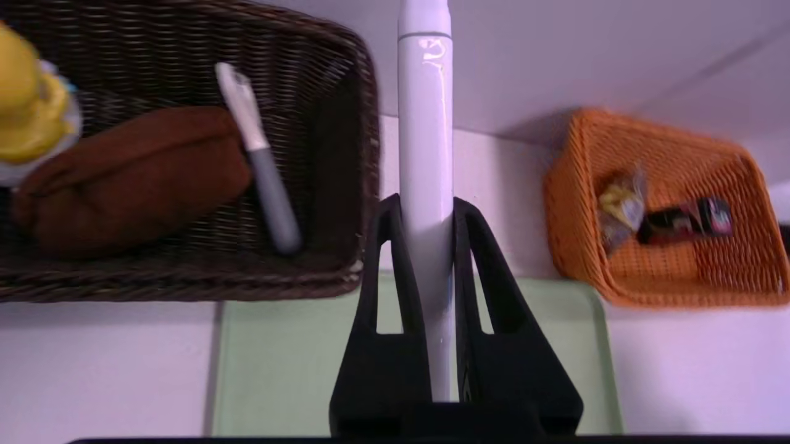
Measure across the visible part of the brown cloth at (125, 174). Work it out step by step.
Real size ~ 7.1 cm
Edge pixels: (108, 130), (152, 239)
Apparent size = sqrt((152 - 108)**2 + (239 - 130)**2) = 118 px
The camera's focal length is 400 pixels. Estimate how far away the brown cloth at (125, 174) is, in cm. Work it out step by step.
Distance from the camera = focal length * real size / apparent size = 400 * 7.1 / 118 = 24.1 cm
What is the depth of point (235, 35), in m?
0.283
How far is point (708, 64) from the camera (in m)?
0.349
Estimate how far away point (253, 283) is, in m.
0.228
